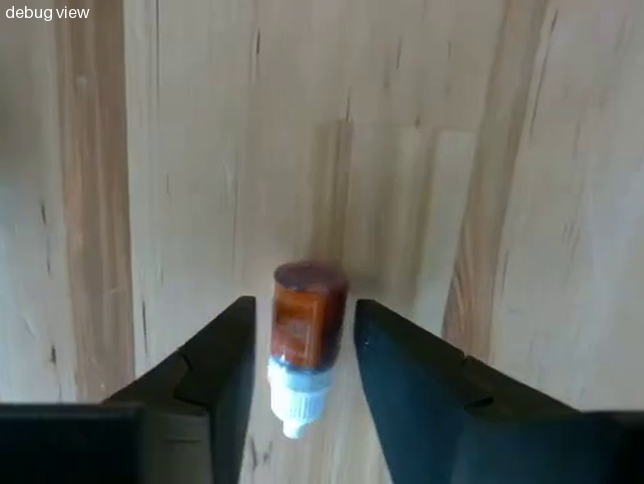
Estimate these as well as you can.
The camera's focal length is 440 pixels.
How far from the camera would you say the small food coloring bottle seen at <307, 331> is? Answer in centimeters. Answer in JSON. {"answer_cm": 10}
